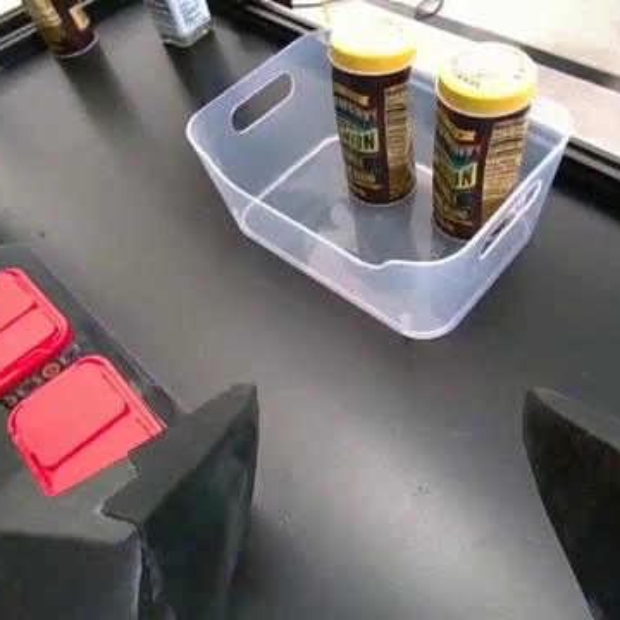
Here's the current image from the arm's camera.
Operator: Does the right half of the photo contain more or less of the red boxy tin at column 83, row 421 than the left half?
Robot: less
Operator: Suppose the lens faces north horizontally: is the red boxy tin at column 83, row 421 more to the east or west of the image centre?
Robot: west
